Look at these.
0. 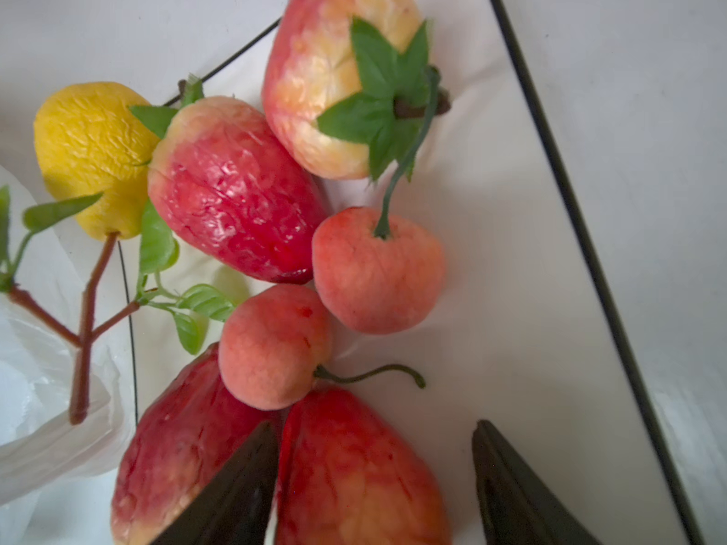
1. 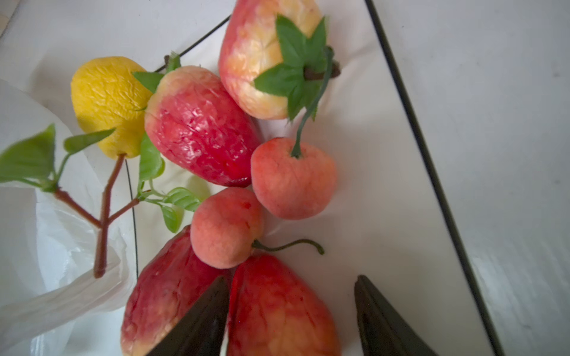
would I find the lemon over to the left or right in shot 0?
left
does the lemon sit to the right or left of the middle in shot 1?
left
